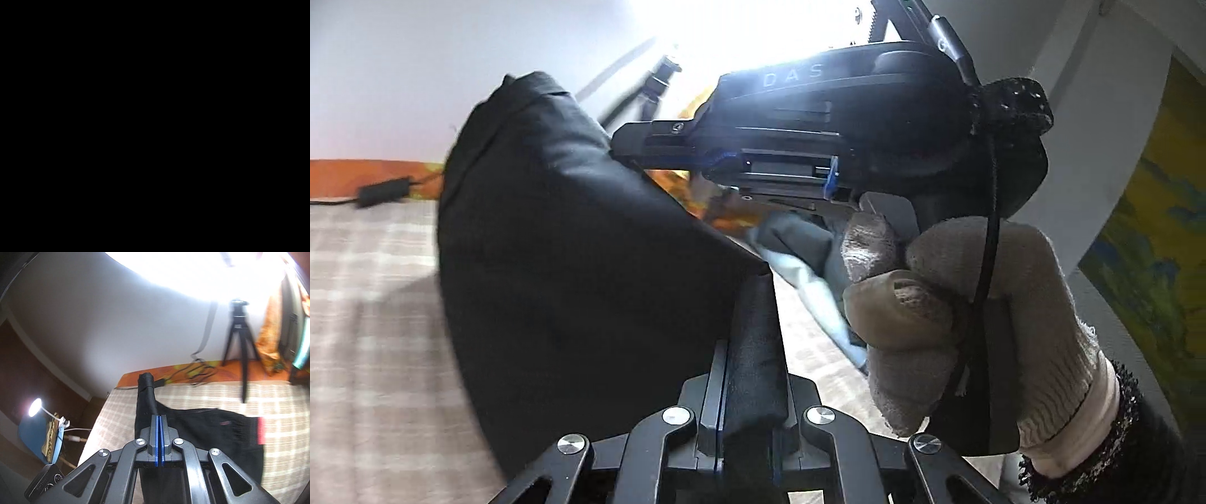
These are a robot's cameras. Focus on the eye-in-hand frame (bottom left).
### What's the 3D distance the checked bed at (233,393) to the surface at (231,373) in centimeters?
6.1 cm

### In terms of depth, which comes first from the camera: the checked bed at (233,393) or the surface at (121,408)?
the checked bed at (233,393)

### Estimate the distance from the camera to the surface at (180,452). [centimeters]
7.0 cm

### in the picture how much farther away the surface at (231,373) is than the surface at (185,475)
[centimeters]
22.3 cm

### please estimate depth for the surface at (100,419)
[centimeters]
47.2 cm

